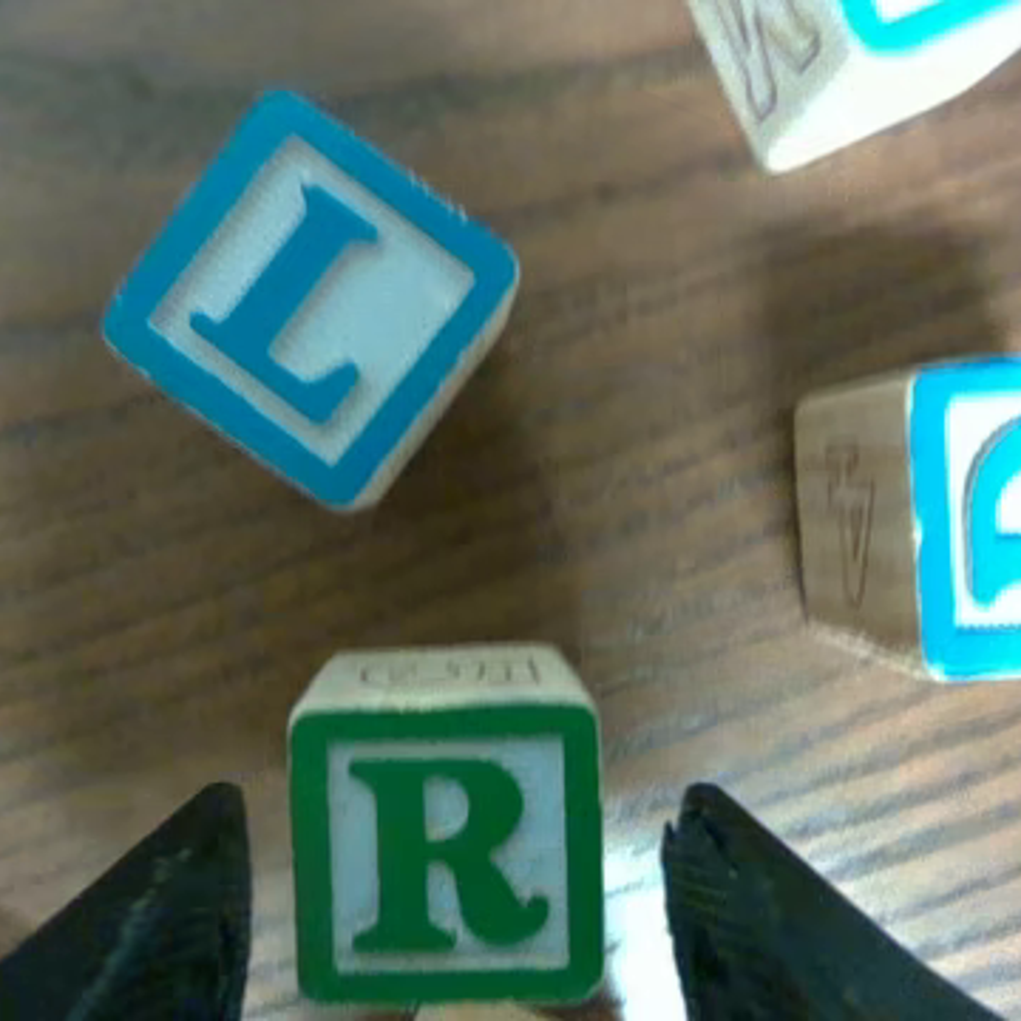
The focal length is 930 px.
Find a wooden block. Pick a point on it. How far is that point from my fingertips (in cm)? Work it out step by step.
Where the fingertips would meet: at (442, 837), depth: about 9.5 cm
Wooden block: at (310, 307), depth: about 8.8 cm
Ahead = object depth - fingertip depth = 8.8 - 9.5 = -0.7 cm
Right of the fingertips: about -1.3 cm
Down from the fingertips: about -5.3 cm
Straight-line distance = sqrt(ahead^2 + right^2 + down^2) = sqrt((-0.7)^2 + (-1.3)^2 + (-5.3)^2) = 5.5 cm
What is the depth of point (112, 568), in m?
0.118
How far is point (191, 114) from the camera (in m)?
0.118
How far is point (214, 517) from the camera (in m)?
0.118
